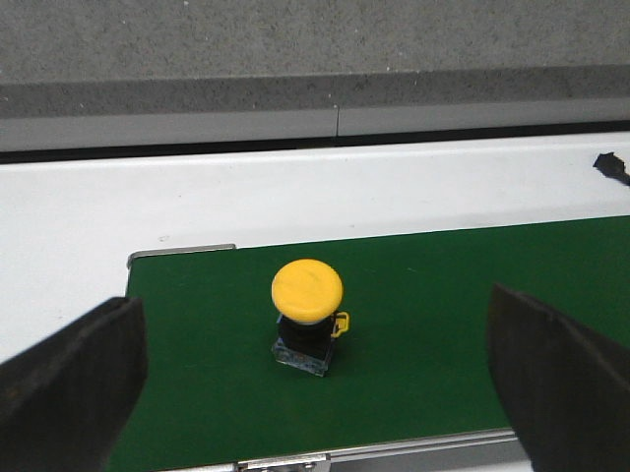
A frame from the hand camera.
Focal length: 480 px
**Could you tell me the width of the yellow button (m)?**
0.036

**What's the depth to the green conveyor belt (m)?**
0.298

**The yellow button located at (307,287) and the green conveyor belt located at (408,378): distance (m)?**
0.101

